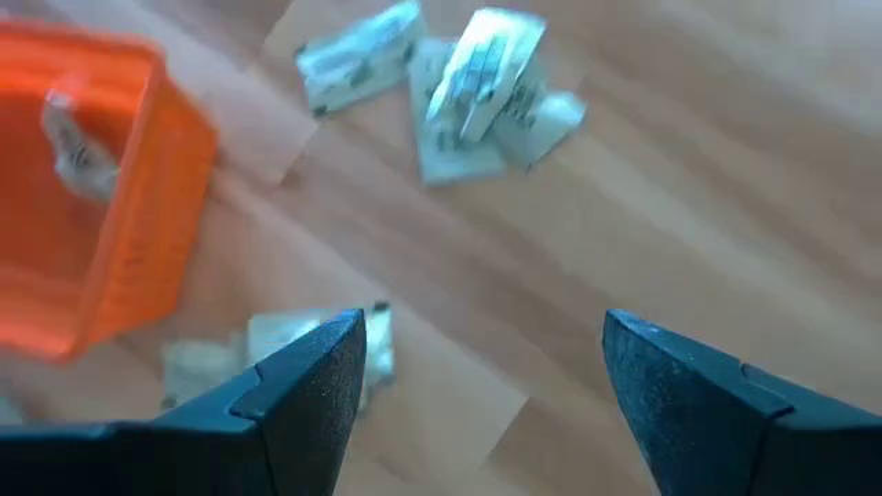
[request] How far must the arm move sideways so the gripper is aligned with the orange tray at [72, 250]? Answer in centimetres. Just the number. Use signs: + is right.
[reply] -19.1
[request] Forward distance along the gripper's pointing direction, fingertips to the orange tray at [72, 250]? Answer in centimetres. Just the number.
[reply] 10.3
